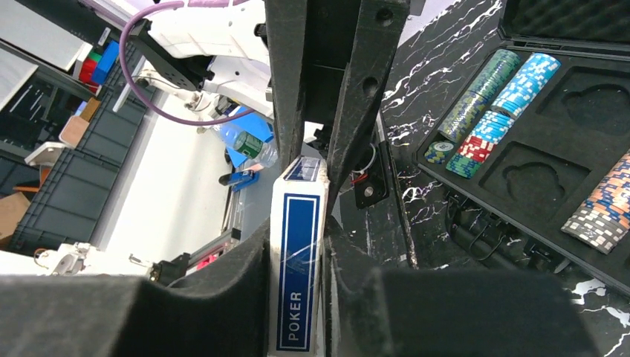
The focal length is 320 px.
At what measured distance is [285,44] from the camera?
15.9 cm

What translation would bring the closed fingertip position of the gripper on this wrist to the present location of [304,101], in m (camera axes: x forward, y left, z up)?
(0.027, -0.002, 0.061)

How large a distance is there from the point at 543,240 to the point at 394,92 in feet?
1.417

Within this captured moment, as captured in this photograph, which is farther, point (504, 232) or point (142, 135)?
point (142, 135)

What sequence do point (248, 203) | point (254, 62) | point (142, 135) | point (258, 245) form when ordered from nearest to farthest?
point (258, 245) → point (254, 62) → point (248, 203) → point (142, 135)

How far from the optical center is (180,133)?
2559 mm

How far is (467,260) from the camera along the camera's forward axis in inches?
16.51

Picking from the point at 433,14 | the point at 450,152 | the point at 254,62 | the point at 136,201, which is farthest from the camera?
the point at 136,201

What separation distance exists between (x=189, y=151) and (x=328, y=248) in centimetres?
264.2

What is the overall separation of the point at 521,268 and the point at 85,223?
228.2 centimetres

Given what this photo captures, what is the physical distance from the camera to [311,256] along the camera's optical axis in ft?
0.357

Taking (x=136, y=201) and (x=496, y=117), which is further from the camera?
(x=136, y=201)

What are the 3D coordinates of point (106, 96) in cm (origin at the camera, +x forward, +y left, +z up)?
(238.5, 156.2, 63.8)

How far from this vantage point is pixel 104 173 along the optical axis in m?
2.133

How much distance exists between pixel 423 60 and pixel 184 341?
2.292 feet

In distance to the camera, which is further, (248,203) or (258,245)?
(248,203)

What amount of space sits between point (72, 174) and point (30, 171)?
740 mm

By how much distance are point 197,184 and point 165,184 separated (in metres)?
0.233

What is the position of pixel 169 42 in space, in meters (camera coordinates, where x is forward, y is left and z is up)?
(0.392, 0.180, 0.170)

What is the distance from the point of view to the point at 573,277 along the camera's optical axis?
33.3cm

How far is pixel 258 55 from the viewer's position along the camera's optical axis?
0.346 m

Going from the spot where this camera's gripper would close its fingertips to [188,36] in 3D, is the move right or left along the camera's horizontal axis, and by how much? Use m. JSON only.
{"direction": "left", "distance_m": 0.141}

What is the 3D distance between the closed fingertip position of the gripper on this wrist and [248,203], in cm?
83.1

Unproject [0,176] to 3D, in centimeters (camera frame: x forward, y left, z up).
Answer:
(231.7, 229.0, 3.7)

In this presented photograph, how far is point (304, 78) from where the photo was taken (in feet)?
0.565

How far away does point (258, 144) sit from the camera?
2.962 ft

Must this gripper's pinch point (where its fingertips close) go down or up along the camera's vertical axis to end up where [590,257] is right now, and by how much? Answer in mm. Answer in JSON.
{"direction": "down", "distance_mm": 51}
